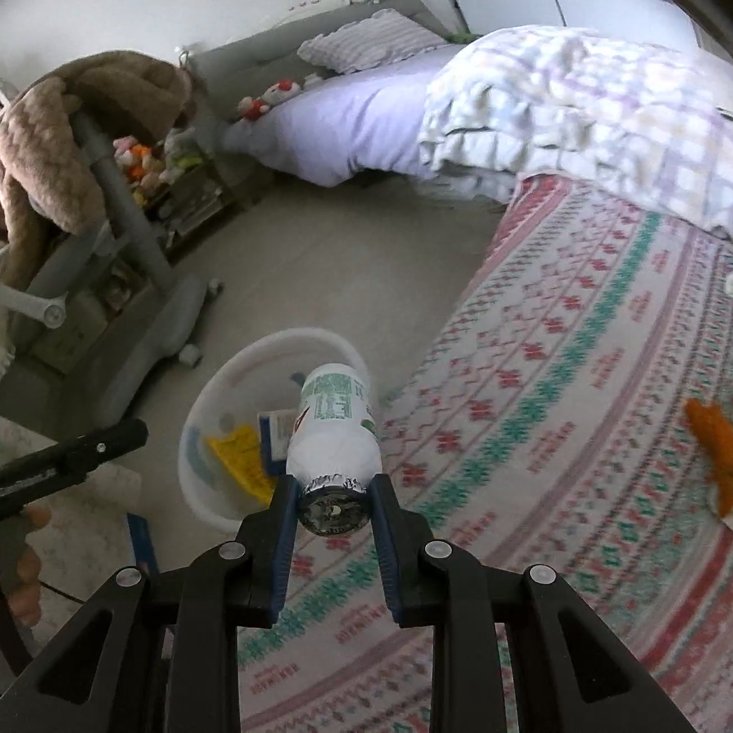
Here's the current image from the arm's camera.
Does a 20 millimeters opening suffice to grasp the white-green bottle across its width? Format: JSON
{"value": false}
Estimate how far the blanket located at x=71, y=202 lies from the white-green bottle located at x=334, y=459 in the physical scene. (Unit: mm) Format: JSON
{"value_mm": 762}
